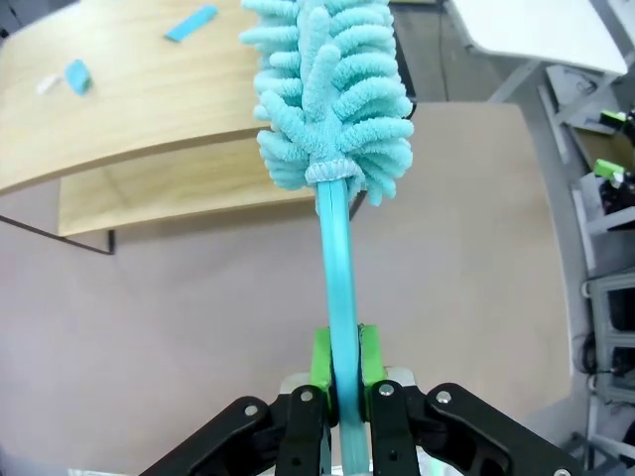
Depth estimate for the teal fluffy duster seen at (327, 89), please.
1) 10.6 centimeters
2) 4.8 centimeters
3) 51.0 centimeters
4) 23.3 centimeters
1)
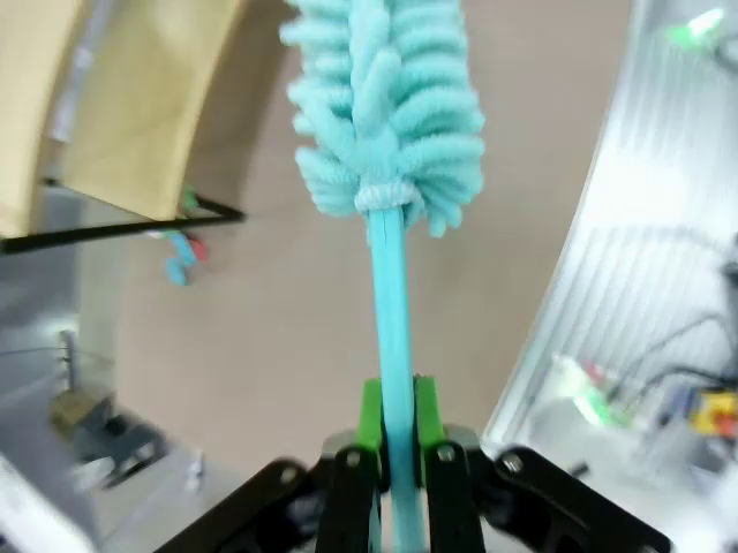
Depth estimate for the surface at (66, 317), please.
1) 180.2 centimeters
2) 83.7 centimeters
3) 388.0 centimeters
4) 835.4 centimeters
1)
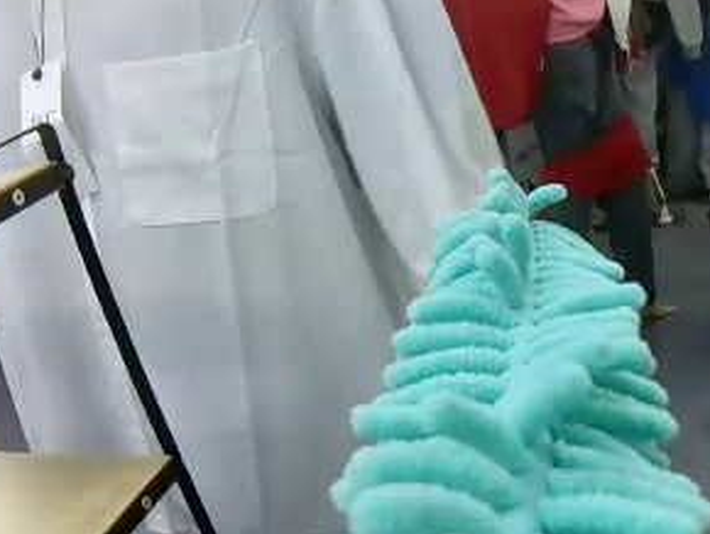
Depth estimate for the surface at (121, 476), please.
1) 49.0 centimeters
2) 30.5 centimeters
1)
